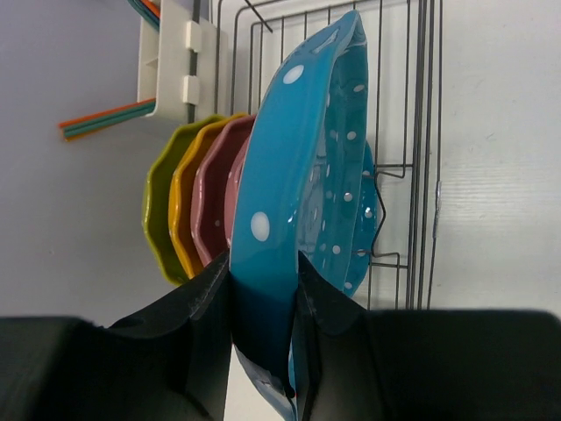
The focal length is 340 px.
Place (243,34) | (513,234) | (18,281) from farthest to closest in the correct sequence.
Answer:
(243,34), (513,234), (18,281)

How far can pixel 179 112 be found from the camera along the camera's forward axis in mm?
375

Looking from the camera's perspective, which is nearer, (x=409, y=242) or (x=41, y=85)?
(x=41, y=85)

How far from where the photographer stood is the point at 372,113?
1.320 feet

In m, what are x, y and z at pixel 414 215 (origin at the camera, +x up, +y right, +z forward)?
(0.001, 0.153, 0.381)

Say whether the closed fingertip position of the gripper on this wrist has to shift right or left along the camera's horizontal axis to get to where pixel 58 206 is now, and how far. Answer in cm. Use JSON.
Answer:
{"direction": "left", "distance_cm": 20.5}

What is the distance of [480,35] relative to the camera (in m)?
0.355

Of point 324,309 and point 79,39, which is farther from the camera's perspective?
point 79,39

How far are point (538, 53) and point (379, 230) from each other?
23.3cm

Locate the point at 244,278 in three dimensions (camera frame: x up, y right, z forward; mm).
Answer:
(-20, -11, 110)

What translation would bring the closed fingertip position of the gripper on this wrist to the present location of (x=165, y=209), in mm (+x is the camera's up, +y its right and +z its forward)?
(23, -95, 160)

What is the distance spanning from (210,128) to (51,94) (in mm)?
161

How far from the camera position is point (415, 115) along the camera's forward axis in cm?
38.1

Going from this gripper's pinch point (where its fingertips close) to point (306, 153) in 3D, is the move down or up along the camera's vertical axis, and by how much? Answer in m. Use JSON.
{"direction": "up", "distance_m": 0.036}

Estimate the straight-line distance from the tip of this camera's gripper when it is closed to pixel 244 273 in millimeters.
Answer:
40

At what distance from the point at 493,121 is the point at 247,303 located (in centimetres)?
35.6

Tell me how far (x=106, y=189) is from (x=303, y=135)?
1.094 feet

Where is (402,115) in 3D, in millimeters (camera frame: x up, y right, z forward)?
(114, 143, 388)

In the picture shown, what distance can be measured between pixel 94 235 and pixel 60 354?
0.370 m

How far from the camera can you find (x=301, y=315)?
81mm

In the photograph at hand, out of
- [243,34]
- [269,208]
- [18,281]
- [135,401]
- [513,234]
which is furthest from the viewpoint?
[243,34]

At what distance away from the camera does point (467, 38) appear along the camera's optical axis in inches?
14.18

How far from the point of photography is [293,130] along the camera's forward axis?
106 millimetres

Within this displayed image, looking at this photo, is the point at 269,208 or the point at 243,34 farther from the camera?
the point at 243,34

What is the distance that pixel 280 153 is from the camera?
0.347 feet

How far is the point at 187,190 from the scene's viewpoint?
0.947 ft

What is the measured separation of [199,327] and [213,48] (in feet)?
1.324
